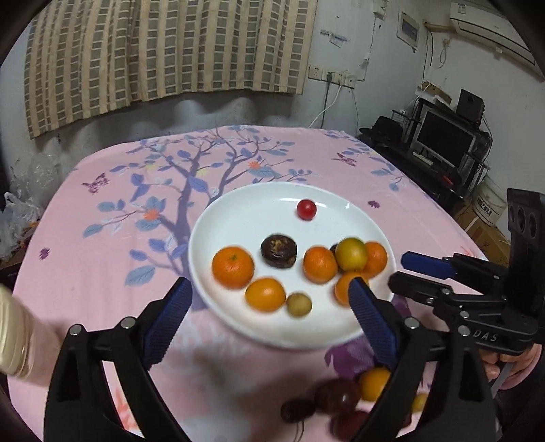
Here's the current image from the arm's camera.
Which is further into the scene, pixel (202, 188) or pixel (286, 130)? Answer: Pixel (286, 130) is the more distant one.
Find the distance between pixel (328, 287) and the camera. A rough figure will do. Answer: Roughly 0.23 metres from the viewpoint.
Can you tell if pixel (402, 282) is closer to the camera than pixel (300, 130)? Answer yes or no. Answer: yes
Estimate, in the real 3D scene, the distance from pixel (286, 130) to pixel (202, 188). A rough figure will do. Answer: Close to 0.39 metres.
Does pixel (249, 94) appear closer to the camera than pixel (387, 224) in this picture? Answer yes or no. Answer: no
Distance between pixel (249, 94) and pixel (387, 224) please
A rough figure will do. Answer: It's about 0.91 metres.
